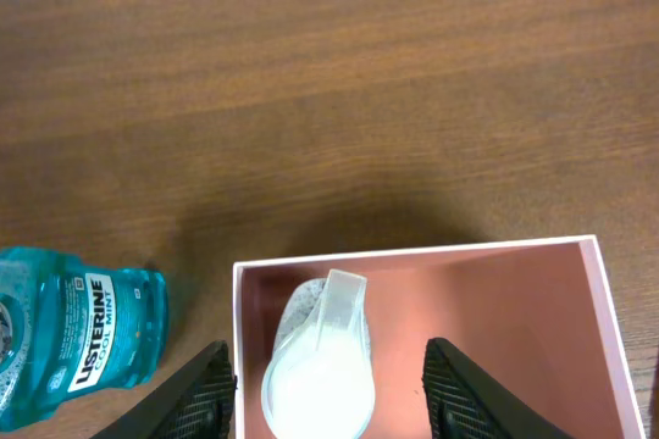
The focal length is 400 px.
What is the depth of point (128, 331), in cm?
23.4
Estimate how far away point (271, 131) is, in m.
0.325
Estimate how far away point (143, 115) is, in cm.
33.0
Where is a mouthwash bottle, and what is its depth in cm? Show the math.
Pixel: (54, 331)
Edges: (54, 253), (54, 411)
Apparent size = 411 - 253 = 158 px
Physical size ≈ 7.4 cm
Distance from the camera = focal length * physical size / apparent size = 400 * 7.4 / 158 = 18.7 cm
